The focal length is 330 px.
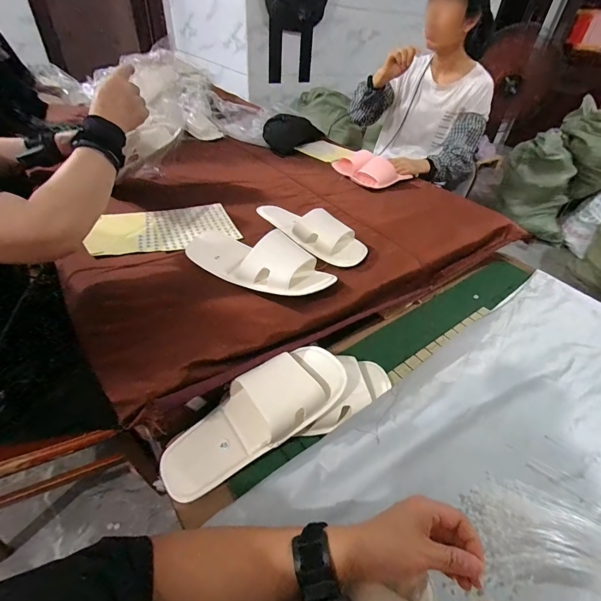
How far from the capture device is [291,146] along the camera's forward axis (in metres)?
1.201

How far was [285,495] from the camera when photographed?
0.431 metres

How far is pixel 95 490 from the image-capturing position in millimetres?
1036

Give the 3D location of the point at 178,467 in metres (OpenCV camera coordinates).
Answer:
(-0.161, 0.221, 0.446)

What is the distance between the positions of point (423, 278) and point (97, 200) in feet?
2.005

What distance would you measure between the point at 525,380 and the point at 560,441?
111mm

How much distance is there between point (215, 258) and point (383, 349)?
355mm

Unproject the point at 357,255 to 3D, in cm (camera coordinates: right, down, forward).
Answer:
(11.3, -8.9, 65.7)

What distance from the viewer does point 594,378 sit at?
1.991ft

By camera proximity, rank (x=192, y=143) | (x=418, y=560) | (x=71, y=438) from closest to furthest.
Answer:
(x=418, y=560), (x=71, y=438), (x=192, y=143)

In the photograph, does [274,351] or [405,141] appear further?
[405,141]

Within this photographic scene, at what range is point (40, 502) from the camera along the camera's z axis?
3.247 feet

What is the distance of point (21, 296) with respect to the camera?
60.2 cm

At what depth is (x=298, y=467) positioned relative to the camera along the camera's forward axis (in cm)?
45.3

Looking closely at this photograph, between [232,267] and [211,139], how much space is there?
0.765m

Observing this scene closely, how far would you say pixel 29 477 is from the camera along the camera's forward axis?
1040 mm

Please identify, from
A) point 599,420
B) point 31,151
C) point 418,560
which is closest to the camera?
point 418,560

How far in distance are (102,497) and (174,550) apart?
901 mm

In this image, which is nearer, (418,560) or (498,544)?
(418,560)

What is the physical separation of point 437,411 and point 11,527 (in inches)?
47.11

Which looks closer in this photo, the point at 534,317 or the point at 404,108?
the point at 534,317

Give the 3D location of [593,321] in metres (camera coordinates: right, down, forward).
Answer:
(0.666, 0.047, 0.741)

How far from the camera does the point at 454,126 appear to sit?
3.800ft
